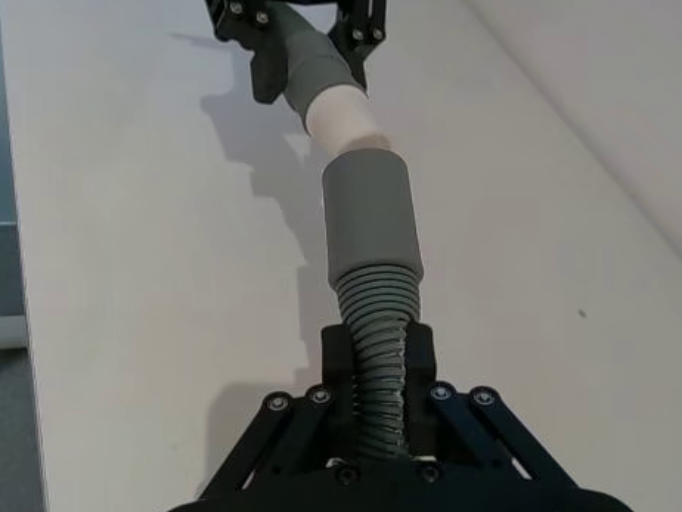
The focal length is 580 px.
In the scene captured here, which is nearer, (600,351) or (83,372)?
(83,372)

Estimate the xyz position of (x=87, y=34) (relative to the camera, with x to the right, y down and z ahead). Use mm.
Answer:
(-173, -151, 401)

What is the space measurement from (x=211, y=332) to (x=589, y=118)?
0.48 metres

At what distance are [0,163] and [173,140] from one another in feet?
2.84

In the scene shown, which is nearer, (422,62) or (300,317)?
(300,317)

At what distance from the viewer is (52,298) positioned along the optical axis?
262mm

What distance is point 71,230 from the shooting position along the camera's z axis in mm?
290

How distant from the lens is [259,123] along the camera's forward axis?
0.40 meters

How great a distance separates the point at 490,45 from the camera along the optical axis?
0.65 m

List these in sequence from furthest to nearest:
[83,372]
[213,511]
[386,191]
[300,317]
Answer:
[300,317] > [83,372] > [386,191] > [213,511]

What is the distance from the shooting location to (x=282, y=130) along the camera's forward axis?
40.4cm

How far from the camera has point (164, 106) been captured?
14.87 inches

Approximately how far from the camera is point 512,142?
0.53m

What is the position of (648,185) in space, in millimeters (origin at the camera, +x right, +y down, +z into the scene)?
(287, -66, 534)

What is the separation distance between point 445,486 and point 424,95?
469 millimetres

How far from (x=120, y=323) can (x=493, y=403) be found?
18.3 centimetres

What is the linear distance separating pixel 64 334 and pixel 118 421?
50 mm

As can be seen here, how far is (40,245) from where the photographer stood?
0.917ft

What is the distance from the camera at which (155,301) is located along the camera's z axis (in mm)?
278

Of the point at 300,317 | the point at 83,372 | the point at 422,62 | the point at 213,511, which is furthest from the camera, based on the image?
the point at 422,62

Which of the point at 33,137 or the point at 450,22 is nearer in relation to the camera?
the point at 33,137

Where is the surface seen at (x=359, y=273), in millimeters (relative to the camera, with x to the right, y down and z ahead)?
(6, 5, 177)

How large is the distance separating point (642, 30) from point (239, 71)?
0.37 metres
